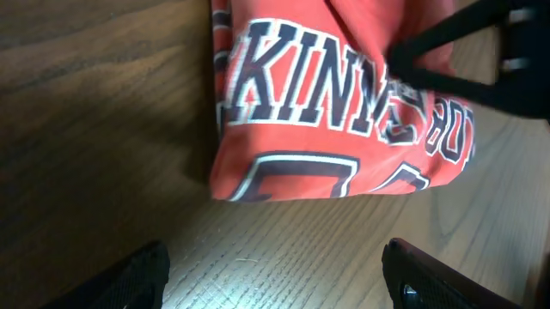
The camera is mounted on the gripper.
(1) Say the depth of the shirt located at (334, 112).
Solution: 13.5cm
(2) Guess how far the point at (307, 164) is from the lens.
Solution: 12.5cm
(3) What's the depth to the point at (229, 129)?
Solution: 11.6cm
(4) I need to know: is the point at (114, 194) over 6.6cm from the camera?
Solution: yes
